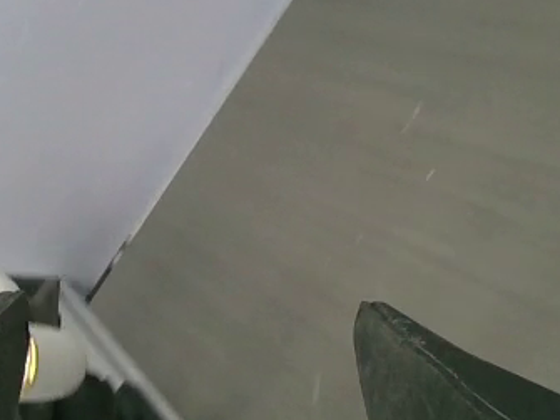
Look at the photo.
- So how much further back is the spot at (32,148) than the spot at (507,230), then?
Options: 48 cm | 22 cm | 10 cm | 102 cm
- 22 cm
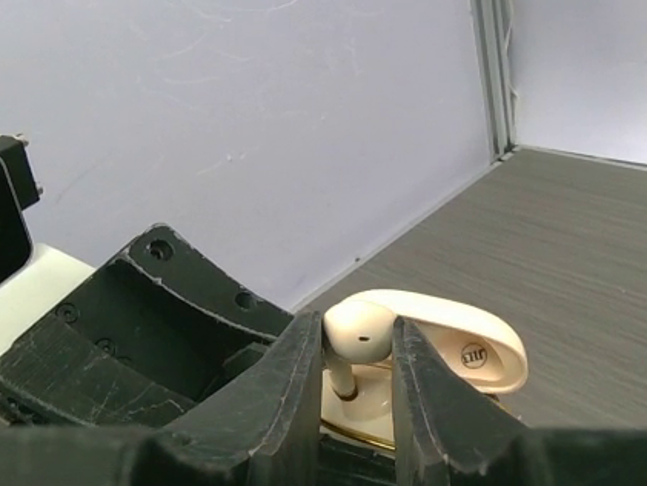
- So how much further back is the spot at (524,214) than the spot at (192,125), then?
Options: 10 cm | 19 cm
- 10 cm
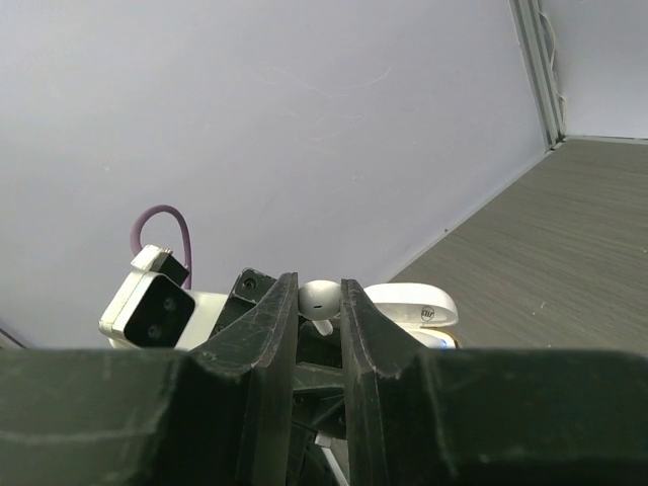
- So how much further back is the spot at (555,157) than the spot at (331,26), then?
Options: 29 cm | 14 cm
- 14 cm
